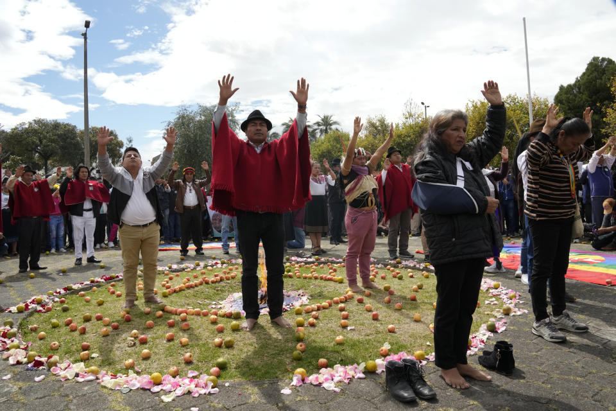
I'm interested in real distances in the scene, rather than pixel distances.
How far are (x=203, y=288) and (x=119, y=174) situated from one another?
2.53 m

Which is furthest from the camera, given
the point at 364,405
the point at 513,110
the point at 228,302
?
the point at 513,110

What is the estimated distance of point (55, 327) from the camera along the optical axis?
525 centimetres

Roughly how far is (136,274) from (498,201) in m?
5.13

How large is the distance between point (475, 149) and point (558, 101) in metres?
50.5

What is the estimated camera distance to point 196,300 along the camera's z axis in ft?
21.1

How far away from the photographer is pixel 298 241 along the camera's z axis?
12.4 m

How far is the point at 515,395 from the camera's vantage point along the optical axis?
311 centimetres

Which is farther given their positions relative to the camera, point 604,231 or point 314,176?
point 314,176

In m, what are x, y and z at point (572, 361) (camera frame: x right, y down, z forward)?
(2.44, 1.43, 3.67)

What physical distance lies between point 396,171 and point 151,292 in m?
6.17

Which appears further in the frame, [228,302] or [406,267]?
[406,267]

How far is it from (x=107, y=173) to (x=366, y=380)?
4440mm

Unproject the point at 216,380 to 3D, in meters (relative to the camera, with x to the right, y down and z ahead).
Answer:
(-0.79, 1.51, 3.45)

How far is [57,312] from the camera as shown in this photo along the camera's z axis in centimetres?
600

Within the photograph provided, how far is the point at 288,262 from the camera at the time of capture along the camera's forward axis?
9602mm

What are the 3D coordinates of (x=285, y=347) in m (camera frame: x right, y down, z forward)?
(-0.25, 1.54, 4.33)

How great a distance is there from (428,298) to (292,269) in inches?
135

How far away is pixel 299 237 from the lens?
1241cm

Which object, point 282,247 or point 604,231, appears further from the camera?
point 604,231

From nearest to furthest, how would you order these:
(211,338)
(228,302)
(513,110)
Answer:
(211,338) < (228,302) < (513,110)

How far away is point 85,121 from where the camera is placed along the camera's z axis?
21.1 metres

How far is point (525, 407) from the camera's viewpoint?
9.57 feet
